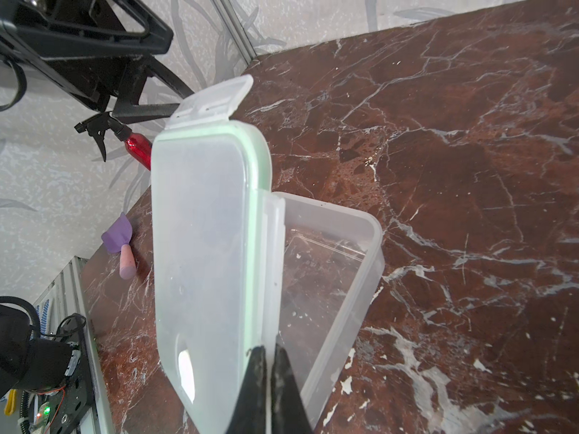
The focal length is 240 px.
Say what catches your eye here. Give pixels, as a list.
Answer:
- lunch box [373, 240]

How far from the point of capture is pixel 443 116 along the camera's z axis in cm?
31.0

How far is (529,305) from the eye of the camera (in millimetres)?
192

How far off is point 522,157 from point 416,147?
0.293 ft

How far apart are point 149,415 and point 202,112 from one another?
0.33m

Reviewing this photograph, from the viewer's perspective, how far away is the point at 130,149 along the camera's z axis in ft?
1.59

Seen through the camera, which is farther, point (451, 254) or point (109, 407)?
point (109, 407)

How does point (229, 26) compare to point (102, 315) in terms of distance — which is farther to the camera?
point (229, 26)

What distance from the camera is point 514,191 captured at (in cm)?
23.6

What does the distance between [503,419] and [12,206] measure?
82.0cm

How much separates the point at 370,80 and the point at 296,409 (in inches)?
17.43

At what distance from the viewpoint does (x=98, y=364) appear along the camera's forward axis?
1.149 ft

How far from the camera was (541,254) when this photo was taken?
0.672 ft

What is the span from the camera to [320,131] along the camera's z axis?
398 millimetres

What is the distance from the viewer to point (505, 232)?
22.2cm

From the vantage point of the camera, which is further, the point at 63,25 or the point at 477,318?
the point at 477,318

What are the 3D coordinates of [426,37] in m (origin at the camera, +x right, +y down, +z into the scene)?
(0.208, -0.257, 0.399)

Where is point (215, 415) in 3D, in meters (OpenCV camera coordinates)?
(-0.037, 0.092, 0.117)
